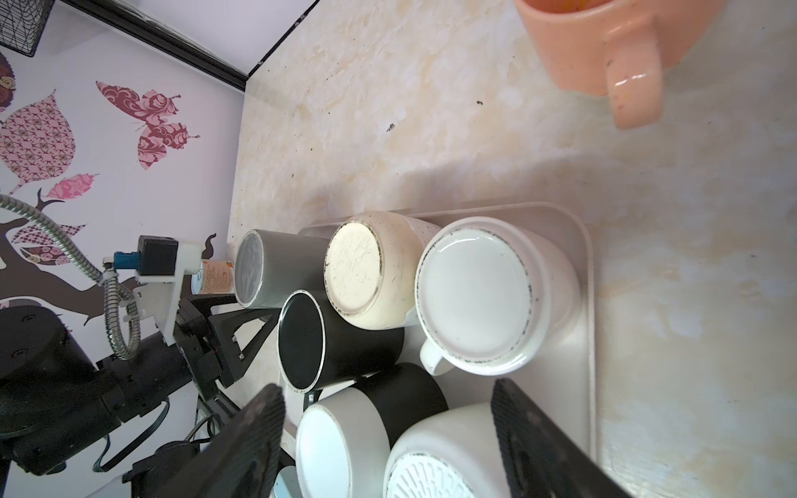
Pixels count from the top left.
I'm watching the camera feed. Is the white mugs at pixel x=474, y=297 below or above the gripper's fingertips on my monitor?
Above.
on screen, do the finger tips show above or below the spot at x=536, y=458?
Above.
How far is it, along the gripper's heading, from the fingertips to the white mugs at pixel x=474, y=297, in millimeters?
Approximately 61 mm.
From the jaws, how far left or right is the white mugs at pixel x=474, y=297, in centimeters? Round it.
5 cm right.
